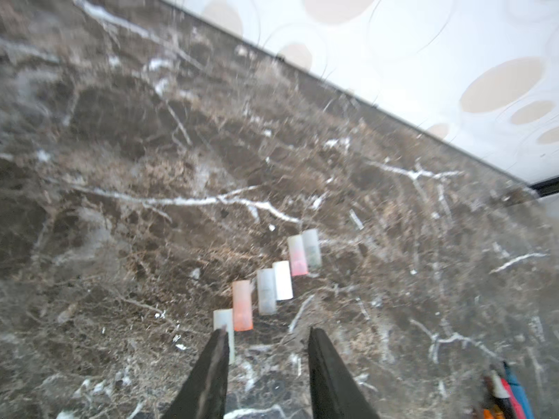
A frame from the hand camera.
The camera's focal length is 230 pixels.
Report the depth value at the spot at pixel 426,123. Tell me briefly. Somewhere near 48 centimetres.
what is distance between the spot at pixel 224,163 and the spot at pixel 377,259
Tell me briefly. Just about 21 centimetres.
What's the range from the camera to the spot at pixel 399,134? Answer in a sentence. The camera is 40 centimetres from the spot at pixel 399,134.
